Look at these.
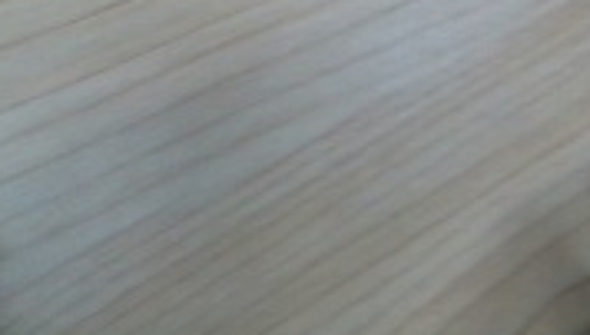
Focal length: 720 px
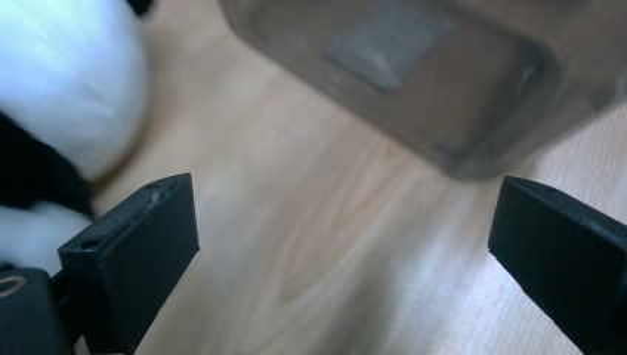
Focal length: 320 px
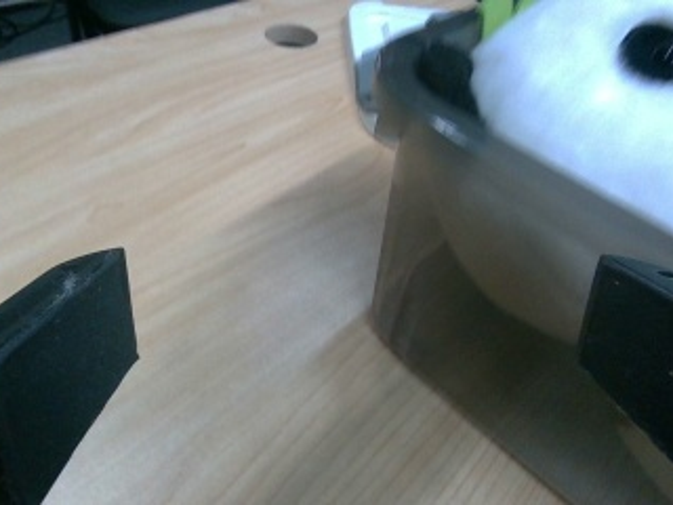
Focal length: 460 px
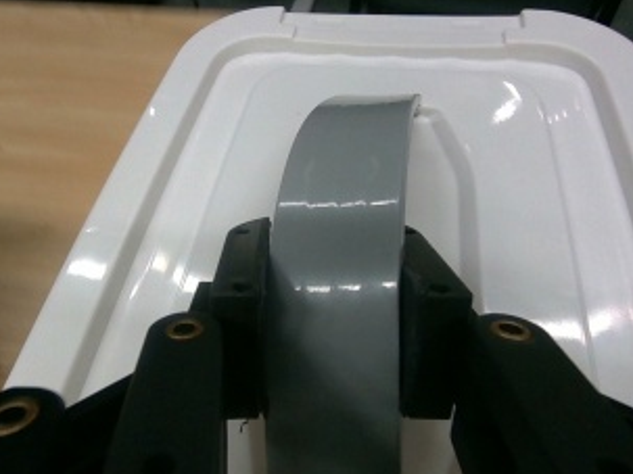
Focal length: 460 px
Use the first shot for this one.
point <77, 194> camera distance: 10.1 cm
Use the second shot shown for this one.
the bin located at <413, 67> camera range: 19.6 cm
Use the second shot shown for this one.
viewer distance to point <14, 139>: 9.7 cm
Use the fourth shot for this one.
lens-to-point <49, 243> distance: 24.1 cm
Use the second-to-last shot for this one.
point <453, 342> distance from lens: 18.8 cm
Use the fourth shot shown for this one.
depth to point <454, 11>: 75.6 cm
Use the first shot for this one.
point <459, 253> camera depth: 10.4 cm
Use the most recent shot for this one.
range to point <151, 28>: 37.8 cm
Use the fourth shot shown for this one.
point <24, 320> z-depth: 21.1 cm
